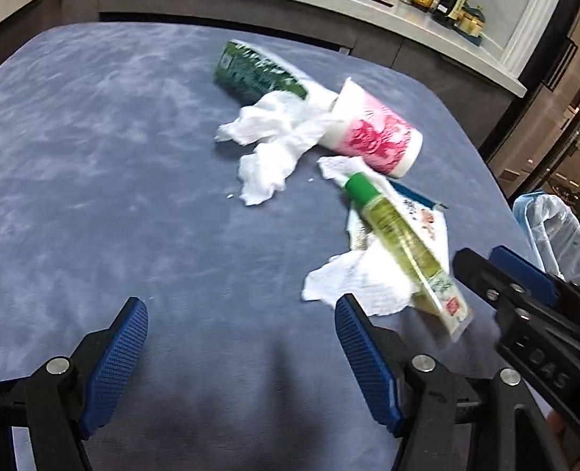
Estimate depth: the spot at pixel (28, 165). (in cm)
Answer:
19.3 centimeters
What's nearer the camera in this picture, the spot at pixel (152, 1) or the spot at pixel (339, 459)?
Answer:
the spot at pixel (339, 459)
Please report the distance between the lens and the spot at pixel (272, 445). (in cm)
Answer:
14.8 centimeters
